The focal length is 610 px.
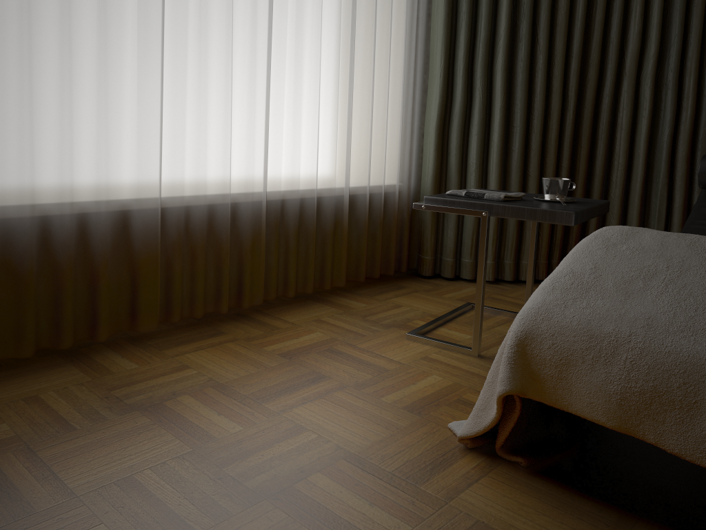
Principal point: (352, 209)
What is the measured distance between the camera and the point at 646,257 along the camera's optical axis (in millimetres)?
1412

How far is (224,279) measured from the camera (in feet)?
7.40

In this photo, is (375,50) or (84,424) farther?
(375,50)

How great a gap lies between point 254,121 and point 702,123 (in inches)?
88.4

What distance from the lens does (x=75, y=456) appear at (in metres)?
1.34

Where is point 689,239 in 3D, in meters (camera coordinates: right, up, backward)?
(0.82, -0.07, -1.47)

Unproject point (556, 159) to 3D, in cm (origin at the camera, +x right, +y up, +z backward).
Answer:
(102, 26, -305)

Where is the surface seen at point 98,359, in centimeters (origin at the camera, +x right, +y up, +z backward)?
(-79, -46, -188)

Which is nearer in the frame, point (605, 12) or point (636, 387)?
point (636, 387)

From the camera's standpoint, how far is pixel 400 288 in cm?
290

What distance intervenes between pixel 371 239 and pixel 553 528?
183 cm

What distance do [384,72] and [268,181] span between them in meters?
0.80

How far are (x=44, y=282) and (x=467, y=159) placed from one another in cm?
198

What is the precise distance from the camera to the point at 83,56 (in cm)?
183

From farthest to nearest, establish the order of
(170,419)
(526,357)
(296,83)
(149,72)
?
(296,83) → (149,72) → (170,419) → (526,357)

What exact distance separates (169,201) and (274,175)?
462mm

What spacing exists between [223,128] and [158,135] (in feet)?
0.86

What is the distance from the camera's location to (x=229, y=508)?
1.18 meters

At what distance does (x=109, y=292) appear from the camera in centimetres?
195

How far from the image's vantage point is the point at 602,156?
3.10 meters

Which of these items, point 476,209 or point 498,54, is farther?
point 498,54

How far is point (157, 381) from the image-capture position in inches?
68.5

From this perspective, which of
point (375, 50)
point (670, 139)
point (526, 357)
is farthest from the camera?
point (670, 139)
